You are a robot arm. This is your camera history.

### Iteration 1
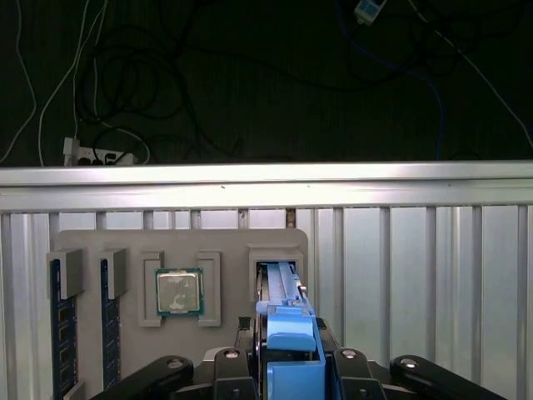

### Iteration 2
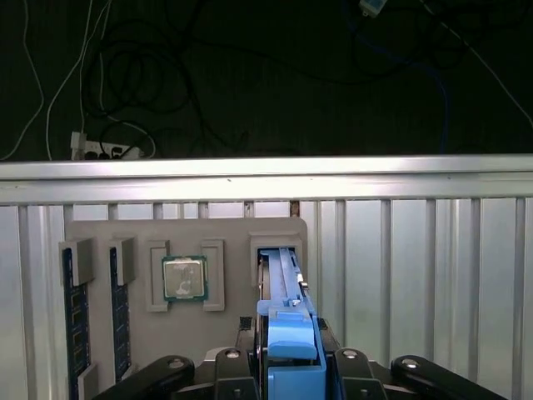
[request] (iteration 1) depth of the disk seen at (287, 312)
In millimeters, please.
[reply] 134 millimeters
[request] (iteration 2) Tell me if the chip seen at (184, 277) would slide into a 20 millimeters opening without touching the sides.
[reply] No
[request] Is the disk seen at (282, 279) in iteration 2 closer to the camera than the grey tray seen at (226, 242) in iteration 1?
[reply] Yes
